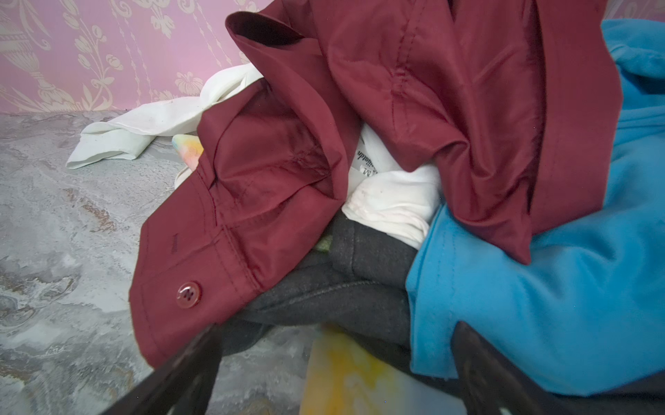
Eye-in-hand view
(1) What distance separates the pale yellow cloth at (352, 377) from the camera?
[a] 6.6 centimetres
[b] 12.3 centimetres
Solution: b
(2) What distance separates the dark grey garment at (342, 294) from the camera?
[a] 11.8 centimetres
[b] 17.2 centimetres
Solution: a
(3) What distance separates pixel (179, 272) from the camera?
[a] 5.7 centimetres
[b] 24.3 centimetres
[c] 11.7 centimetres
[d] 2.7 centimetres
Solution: c
